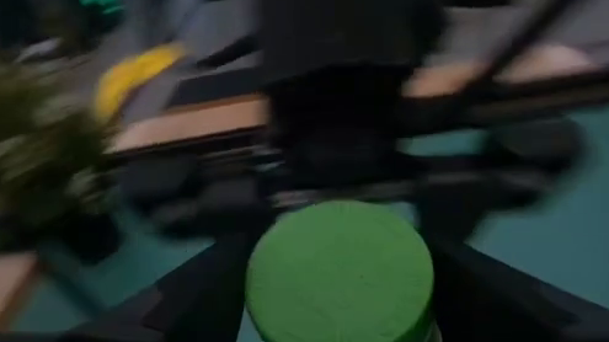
Operator: How far into the scene is the spot at pixel x=565, y=4, counting from the camera?
Robot: 38.2 cm
Operator: How far does the camera sit from the spot at pixel x=99, y=215?
Robot: 40.7 cm
Operator: Estimate depth: the spot at pixel x=505, y=313.
Robot: 6.9 cm
Operator: Estimate how far from the lens the spot at pixel x=144, y=310 is.
Robot: 6.4 cm
Operator: Okay, how far behind the spot at pixel x=19, y=181 does the spot at pixel x=455, y=87 sit?
Robot: 17.2 cm
Operator: How far does the spot at pixel x=80, y=175 lie from the point of view of this shot?
Robot: 33.3 cm
Operator: How far off is the spot at pixel x=80, y=175 from the spot at pixel x=455, y=87?
Robot: 40.1 cm
